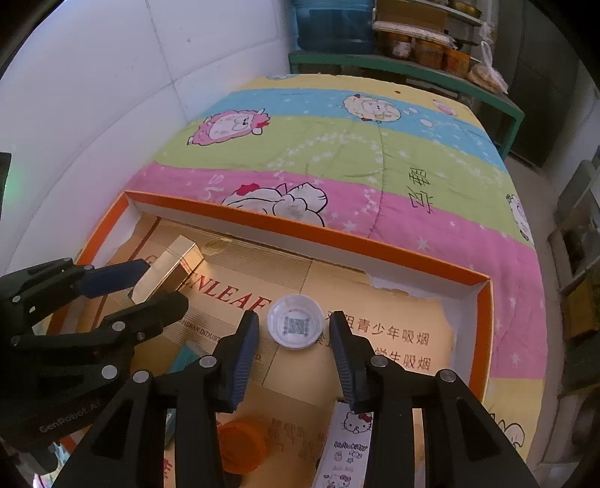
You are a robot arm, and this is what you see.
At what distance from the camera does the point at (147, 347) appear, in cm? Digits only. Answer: 12.4
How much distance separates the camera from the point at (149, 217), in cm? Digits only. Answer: 19.2
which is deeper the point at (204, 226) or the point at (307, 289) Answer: point at (204, 226)
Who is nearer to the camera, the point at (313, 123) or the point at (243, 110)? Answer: point at (313, 123)
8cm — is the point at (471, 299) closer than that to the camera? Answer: no
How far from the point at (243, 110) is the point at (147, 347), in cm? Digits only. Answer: 34.2
